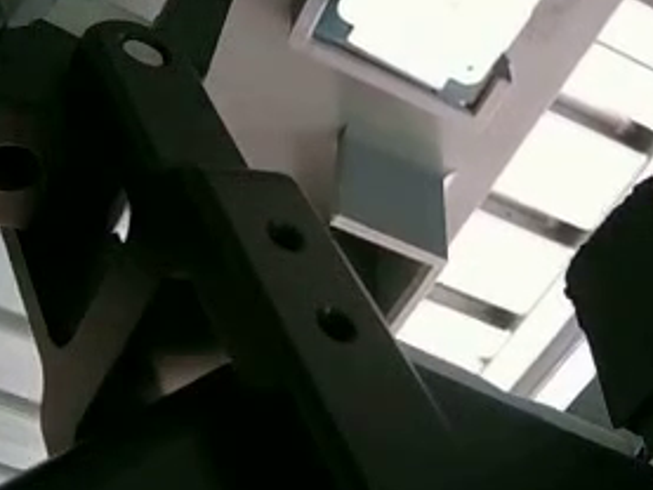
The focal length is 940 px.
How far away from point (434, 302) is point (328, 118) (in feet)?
0.271

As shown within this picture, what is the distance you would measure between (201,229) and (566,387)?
0.272 m

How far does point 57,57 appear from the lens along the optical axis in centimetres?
10.9

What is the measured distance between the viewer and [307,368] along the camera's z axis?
0.242 ft

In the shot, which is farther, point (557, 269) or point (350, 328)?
point (557, 269)

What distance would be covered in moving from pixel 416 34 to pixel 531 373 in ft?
0.491

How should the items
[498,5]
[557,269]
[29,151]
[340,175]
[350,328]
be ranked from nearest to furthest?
[350,328]
[29,151]
[498,5]
[340,175]
[557,269]

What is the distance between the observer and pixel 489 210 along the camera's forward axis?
0.292m

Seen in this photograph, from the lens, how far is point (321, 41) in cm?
23.7

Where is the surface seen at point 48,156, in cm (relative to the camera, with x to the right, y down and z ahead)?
(-3.0, -1.0, 10.4)

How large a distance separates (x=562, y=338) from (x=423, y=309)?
0.050 meters

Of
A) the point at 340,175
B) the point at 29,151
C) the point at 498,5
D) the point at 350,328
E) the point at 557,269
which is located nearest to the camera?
the point at 350,328

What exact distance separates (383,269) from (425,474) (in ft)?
0.672

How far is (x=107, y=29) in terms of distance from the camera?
4.30 inches

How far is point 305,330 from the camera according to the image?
0.077m

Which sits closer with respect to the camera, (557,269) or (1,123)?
(1,123)

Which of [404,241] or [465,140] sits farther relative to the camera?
[465,140]

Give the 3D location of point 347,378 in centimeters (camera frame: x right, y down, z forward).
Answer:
(0.2, 1.0, 7.5)

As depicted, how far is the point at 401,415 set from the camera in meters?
0.074

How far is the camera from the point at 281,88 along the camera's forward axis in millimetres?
261

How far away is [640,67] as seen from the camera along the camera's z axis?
25.8 cm

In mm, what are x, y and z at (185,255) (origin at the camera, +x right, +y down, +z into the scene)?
(-13, 1, 89)

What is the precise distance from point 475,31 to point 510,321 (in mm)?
123
